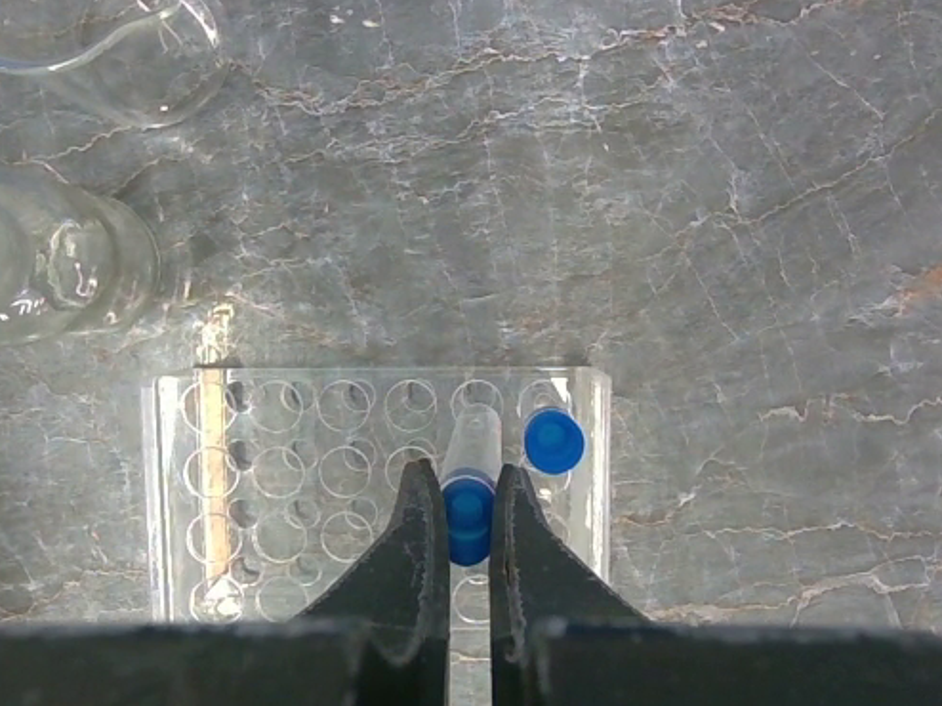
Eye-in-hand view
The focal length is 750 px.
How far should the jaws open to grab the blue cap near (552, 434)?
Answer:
That'd be about 0.012 m.
